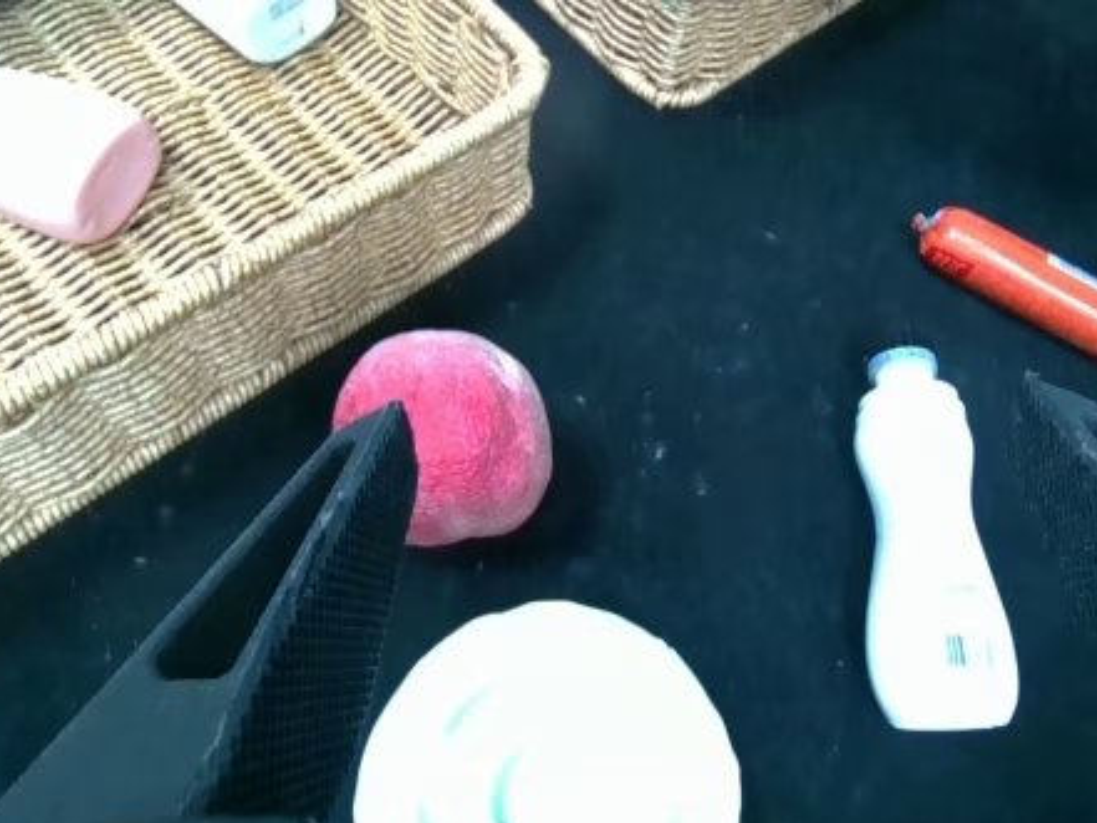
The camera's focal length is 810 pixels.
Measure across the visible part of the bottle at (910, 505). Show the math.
True size ≈ 13.8 cm
Edges: (880, 353), (955, 728)
Apparent size = √((955 - 880)² + (728 - 353)²) = 382 px
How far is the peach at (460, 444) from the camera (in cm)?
24.1
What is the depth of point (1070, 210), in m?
0.392
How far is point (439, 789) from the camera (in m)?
0.220
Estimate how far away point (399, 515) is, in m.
0.118
